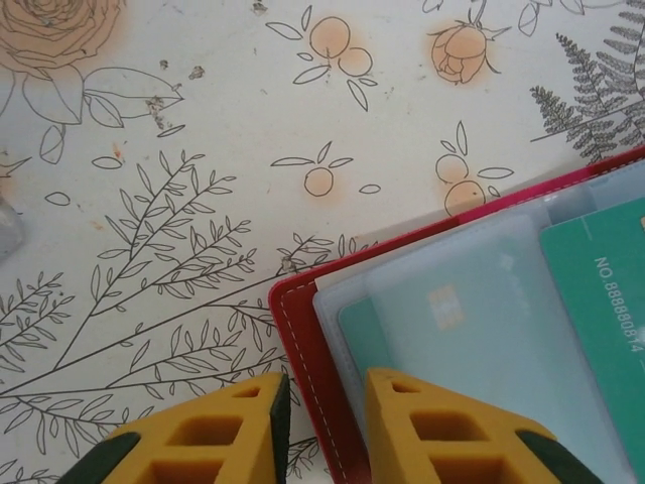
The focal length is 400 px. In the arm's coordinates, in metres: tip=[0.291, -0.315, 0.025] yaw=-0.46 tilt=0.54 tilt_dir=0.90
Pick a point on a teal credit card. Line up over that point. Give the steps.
Teal credit card: at (595, 251)
Where the gripper would land: (320, 375)
Offset right in the image ≈ 0.073 m
Offset up in the image ≈ 0.033 m
Image right, in the arm's axes = (cos(yaw), sin(yaw)) = (cos(-0.46), sin(-0.46)) = (0.896, -0.444)
Image up, in the arm's axes = (-sin(yaw), cos(yaw)) = (0.444, 0.896)
Move = offset right × image right + offset up × image up = 0.073 × (0.896, -0.444) + 0.033 × (0.444, 0.896) = (0.080, -0.003) m
Target = tip + move = (0.291, -0.315) + (0.080, -0.003) = (0.371, -0.318) m
Distance to move = √(0.080² + (-0.003)²) = 0.080 m
Already lined up (within 0.02 m)? 0.080 ≥ 0.02, so no
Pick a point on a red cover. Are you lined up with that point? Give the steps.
Red cover: at (292, 294)
Where the gripper would land: (320, 375)
Offset right in the image ≈ -0.008 m
Offset up in the image ≈ 0.022 m
Image right, in the arm's axes = (cos(yaw), sin(yaw)) = (cos(-0.46), sin(-0.46)) = (0.896, -0.444)
Image up, in the arm's axes = (-sin(yaw), cos(yaw)) = (0.444, 0.896)
Move = offset right × image right + offset up × image up = -0.008 × (0.896, -0.444) + 0.022 × (0.444, 0.896) = (0.003, 0.023) m
Target = tip + move = (0.291, -0.315) + (0.003, 0.023) = (0.294, -0.292) m
Distance to move = √(0.003² + 0.023²) = 0.023 m
Lined up (within 0.02 m)? 0.023 ≥ 0.02, so no
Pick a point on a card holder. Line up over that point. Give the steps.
Card holder: at (397, 315)
Where the gripper would land: (320, 375)
Offset right in the image ≈ 0.018 m
Offset up in the image ≈ 0.017 m
Image right, in the arm's axes = (cos(yaw), sin(yaw)) = (cos(-0.46), sin(-0.46)) = (0.896, -0.444)
Image up, in the arm's axes = (-sin(yaw), cos(yaw)) = (0.444, 0.896)
Move = offset right × image right + offset up × image up = 0.018 × (0.896, -0.444) + 0.017 × (0.444, 0.896) = (0.024, 0.007) m
Target = tip + move = (0.291, -0.315) + (0.024, 0.007) = (0.315, -0.308) m
Distance to move = √(0.024² + 0.007²) = 0.025 m
Already lined up (within 0.02 m)? 0.025 ≥ 0.02, so no
